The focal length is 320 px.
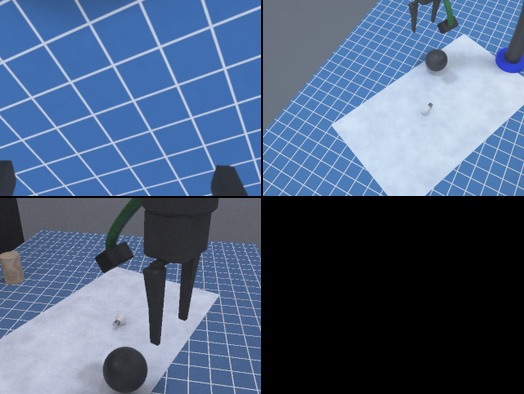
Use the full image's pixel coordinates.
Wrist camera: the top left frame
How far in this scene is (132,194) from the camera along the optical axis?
1.047ft

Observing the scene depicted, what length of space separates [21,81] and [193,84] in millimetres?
126

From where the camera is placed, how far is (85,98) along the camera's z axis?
0.798 ft

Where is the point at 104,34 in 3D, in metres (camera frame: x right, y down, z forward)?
(-0.017, -0.041, 0.211)

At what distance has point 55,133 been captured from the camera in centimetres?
26.6

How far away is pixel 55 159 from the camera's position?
0.940ft

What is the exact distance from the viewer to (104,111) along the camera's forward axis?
0.825 feet

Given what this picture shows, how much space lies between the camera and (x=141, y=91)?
0.785ft

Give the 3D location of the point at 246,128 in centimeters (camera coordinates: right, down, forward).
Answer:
(9.3, 2.5, 26.3)

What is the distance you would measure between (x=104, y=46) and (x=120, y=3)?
0.03m

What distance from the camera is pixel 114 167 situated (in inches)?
11.54

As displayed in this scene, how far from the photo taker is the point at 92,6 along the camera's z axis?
0.654ft

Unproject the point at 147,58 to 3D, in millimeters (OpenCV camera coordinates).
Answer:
(11, -27, 222)

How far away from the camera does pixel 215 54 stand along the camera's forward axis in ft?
0.72

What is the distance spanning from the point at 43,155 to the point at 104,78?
0.333ft
